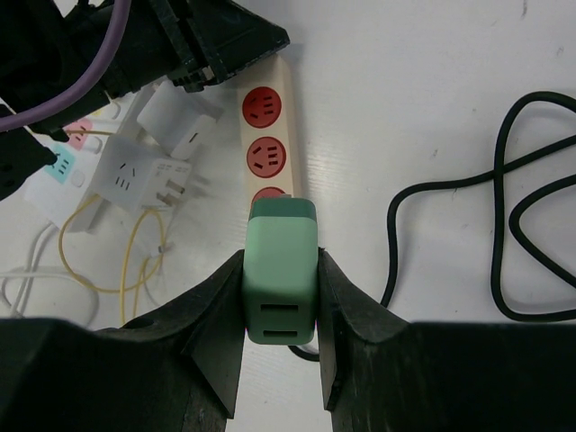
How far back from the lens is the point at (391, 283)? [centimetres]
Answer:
30.8cm
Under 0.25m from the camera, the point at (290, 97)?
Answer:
No
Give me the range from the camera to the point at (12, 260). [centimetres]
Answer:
44.6cm
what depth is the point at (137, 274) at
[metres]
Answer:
0.392m
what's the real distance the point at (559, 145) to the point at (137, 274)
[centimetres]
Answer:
41.7cm
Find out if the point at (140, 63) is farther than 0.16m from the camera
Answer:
Yes
